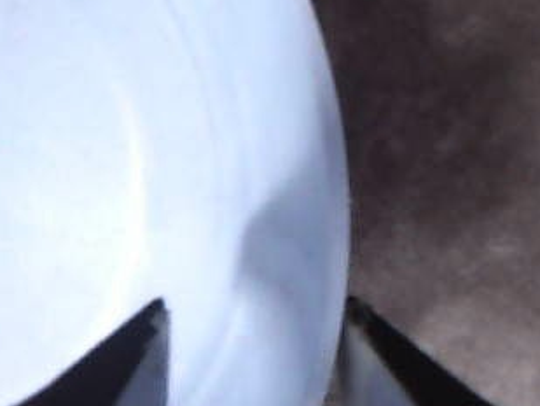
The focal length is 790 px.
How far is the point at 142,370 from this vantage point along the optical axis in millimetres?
105

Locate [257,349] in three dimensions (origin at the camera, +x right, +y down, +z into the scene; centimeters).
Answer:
(-0.2, 2.5, 13.8)

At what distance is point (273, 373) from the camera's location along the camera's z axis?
13.4 centimetres

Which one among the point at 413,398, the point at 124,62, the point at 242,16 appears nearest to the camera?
the point at 413,398

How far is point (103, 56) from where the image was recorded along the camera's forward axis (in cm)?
14.5

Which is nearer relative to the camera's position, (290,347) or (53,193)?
(290,347)

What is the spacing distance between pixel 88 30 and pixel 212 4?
0.100 feet

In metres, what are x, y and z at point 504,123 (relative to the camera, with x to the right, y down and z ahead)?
(0.039, -0.013, 0.132)

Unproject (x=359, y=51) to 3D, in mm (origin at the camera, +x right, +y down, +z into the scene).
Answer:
(15, -26, 135)

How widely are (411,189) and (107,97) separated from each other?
0.193 feet

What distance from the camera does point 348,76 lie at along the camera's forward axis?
137 mm

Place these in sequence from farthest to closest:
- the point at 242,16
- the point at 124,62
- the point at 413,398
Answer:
1. the point at 124,62
2. the point at 242,16
3. the point at 413,398

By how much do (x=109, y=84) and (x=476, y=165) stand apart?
0.068 metres

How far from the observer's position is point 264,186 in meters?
0.132

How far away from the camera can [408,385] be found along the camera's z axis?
101 millimetres

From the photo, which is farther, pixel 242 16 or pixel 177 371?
pixel 177 371

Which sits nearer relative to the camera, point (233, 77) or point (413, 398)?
point (413, 398)

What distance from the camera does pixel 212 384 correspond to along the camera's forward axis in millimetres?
147

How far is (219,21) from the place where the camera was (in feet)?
0.417

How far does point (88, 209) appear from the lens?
6.08 inches

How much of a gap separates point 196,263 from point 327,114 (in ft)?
0.154

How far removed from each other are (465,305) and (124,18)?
0.263 ft

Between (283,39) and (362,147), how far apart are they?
0.032 m
